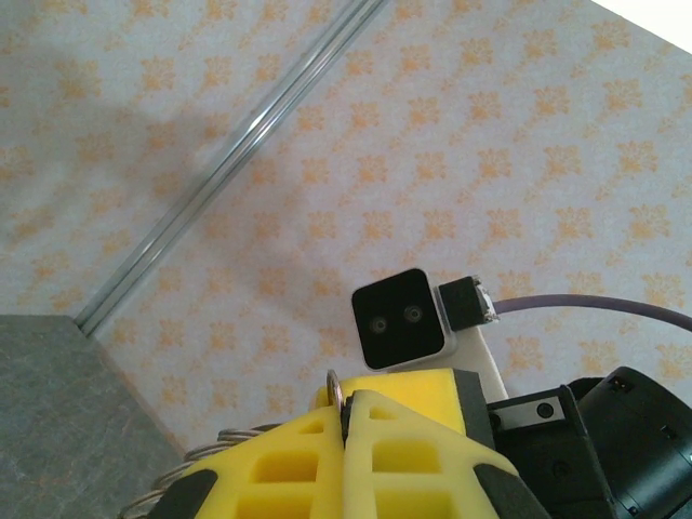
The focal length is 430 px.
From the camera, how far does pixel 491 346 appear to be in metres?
0.609

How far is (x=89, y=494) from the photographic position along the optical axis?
0.482 metres

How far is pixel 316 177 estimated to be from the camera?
70.6 centimetres

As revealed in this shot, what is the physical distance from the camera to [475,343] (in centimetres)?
18.5

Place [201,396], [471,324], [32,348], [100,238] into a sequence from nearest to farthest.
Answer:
[471,324], [32,348], [100,238], [201,396]

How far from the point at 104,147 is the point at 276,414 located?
1.492 ft

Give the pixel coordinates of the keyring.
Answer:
(337, 393)

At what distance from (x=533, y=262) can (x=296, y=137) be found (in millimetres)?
426

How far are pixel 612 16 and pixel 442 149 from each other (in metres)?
0.313

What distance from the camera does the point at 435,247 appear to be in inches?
25.49

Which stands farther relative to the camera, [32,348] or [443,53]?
[443,53]

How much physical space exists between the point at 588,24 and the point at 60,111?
2.408 feet

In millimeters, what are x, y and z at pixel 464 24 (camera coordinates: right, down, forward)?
(200, -382, 682)

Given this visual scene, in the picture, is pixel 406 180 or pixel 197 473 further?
pixel 406 180

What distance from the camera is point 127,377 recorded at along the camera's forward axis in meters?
0.731

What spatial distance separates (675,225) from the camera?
0.574 metres

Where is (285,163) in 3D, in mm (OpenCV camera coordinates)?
(-93, -164, 721)

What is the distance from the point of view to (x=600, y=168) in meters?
0.605
